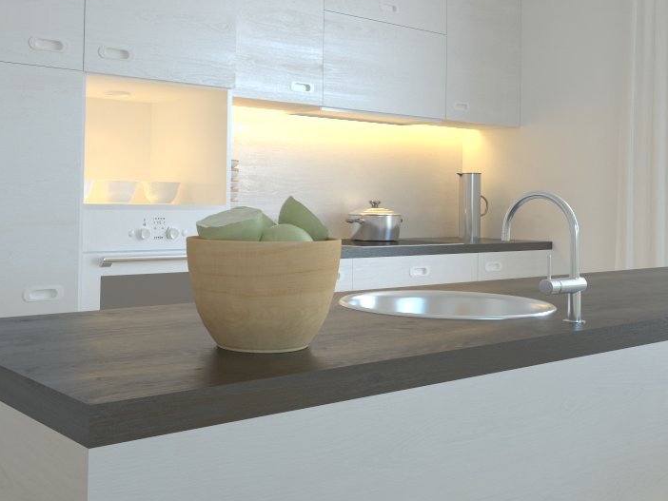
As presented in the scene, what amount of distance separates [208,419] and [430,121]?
3.36m

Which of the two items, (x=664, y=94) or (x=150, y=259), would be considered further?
(x=664, y=94)

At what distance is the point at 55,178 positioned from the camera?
260cm

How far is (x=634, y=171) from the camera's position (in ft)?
13.1

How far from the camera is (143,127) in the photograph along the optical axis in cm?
343

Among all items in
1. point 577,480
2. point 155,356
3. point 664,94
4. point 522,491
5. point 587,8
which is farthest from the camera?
point 587,8

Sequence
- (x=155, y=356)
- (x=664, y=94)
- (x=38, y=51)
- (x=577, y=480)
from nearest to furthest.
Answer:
(x=155, y=356) → (x=577, y=480) → (x=38, y=51) → (x=664, y=94)

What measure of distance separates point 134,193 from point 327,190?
4.17 ft

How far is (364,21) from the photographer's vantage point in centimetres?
372

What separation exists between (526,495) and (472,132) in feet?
12.1

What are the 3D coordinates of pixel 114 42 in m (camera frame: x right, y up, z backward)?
(-0.72, 0.69, -2.70)

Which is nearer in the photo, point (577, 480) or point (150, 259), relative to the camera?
point (577, 480)

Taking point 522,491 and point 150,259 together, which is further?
point 150,259

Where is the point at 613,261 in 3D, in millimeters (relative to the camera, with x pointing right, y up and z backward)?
(1342, -49, -4160)

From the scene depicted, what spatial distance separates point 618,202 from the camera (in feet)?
13.3

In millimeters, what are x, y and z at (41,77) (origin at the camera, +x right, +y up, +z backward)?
(-910, 537, -2541)

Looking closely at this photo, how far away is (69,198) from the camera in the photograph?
263 cm

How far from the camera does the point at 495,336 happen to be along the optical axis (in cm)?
125

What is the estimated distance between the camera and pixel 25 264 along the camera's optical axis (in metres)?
2.55

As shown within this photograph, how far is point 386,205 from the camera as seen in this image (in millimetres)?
4426

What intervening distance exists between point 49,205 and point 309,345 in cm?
171

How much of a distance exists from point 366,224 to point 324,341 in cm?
288

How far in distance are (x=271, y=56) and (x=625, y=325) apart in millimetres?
2296
